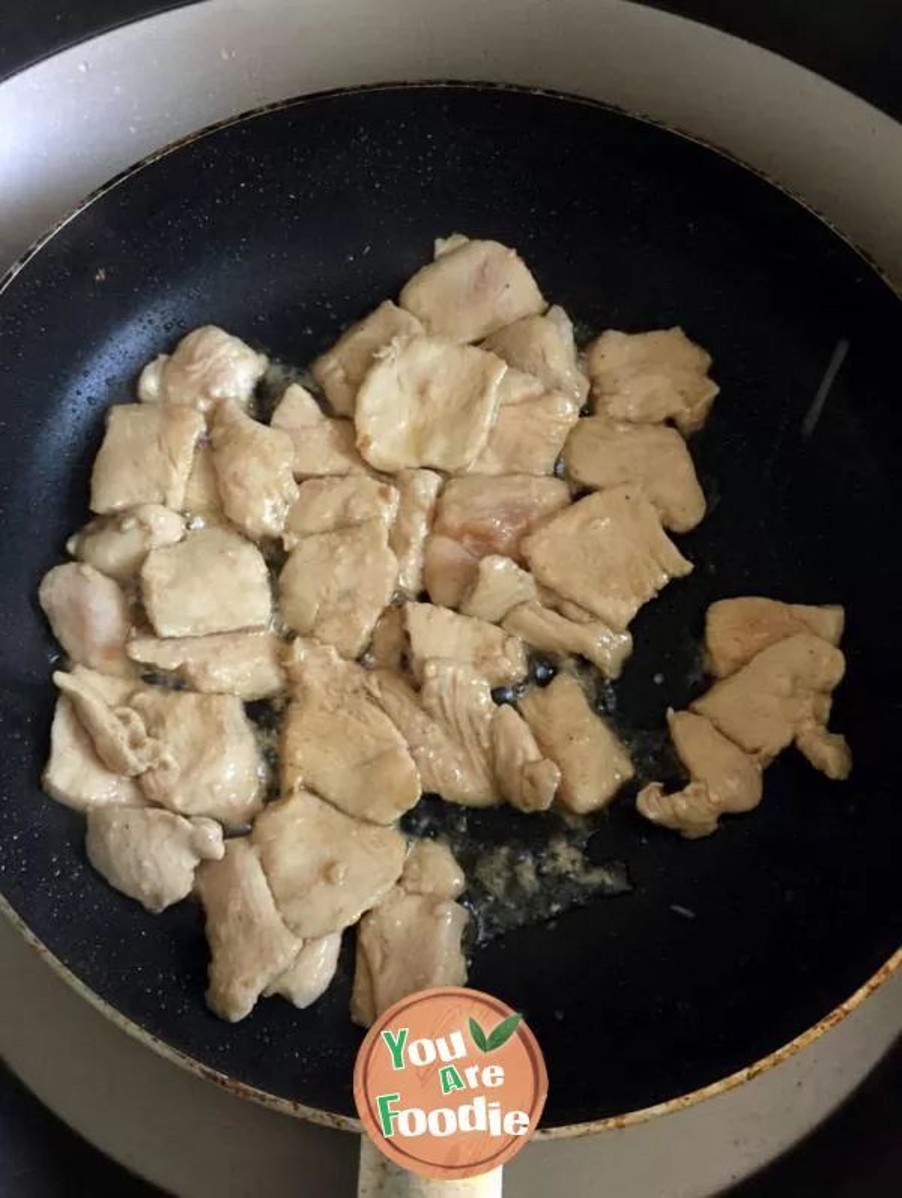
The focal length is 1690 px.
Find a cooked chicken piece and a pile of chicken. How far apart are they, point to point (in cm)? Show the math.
Cooked chicken piece: pixel (343, 740), depth ≈ 47.7 cm
Pile of chicken: pixel (372, 633), depth ≈ 50.0 cm
Gap in the image plane ≈ 3.1 cm
Depth gap = 50.0 - 47.7 = 2.3 cm
Distance = √(gap in the image plane² + depth gap²) = √(3.1² + 2.3²) = 3.9 cm
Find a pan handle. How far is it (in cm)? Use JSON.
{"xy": [415, 1186], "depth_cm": 41.8}
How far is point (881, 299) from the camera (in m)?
0.51
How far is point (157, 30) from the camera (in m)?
0.56
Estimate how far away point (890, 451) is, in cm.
51.3
